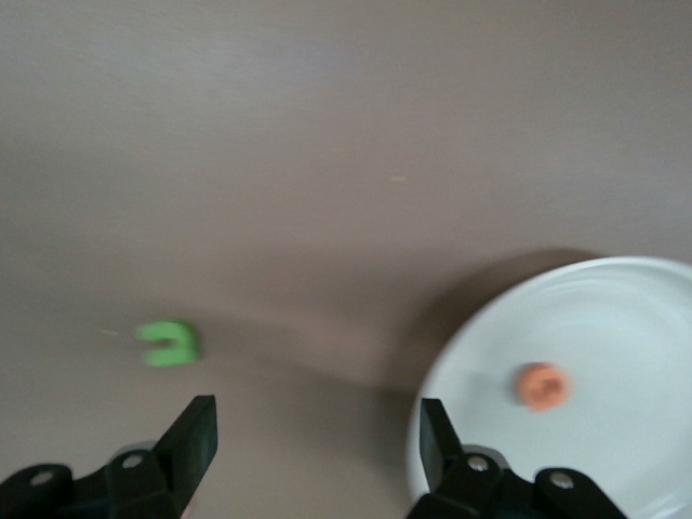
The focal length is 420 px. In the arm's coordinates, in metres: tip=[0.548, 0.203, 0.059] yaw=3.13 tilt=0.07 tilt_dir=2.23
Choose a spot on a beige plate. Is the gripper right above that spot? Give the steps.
Beige plate: at (627, 323)
Where the gripper would land: (322, 351)
Offset right in the image ≈ 0.167 m
Offset up in the image ≈ 0.012 m
Image right, in the arm's axes = (cos(yaw), sin(yaw)) = (cos(3.13), sin(3.13)) = (-1.000, 0.012)
Image up, in the arm's axes = (-sin(yaw), cos(yaw)) = (-0.012, -1.000)
Move = offset right × image right + offset up × image up = 0.167 × (-1.000, 0.012) + 0.012 × (-0.012, -1.000) = (-0.167, -0.010) m
Target = tip + move = (0.548, 0.203) + (-0.167, -0.010) = (0.381, 0.193) m
Length of the move = √((-0.167)² + (-0.010)²) = 0.167 m
Lined up (within 0.02 m)? 0.167 ≥ 0.02, so no
